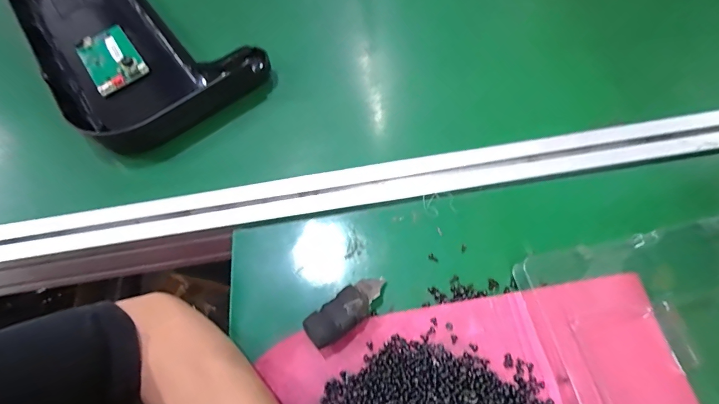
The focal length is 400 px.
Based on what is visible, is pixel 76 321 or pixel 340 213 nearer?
pixel 76 321

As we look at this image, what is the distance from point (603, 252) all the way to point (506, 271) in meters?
0.076

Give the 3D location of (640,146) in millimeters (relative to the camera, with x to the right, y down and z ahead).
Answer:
(258, -51, 364)

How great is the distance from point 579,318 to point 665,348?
60mm

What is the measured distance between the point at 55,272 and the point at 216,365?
276mm

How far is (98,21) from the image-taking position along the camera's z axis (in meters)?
0.568

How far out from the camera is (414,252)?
1.119ft

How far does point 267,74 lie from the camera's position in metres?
0.444

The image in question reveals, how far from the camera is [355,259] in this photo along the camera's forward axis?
0.346 metres

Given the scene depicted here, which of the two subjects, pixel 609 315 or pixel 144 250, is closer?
pixel 609 315

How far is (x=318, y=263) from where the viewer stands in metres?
0.348

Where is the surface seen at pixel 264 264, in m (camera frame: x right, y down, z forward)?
(-0.085, 0.055, 0.353)

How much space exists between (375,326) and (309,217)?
119mm

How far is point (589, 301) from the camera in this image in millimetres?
299

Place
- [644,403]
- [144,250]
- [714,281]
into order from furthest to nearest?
1. [144,250]
2. [714,281]
3. [644,403]

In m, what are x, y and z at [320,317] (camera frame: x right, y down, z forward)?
(-0.030, 0.088, 0.304)

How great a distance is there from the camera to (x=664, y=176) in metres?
0.346

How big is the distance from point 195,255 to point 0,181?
919 mm

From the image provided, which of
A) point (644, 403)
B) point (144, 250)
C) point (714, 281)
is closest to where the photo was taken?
point (644, 403)

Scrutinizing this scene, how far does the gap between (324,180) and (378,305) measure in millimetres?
134

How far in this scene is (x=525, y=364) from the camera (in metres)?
0.285

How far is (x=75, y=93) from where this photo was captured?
0.470 metres

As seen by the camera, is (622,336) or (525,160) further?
(525,160)
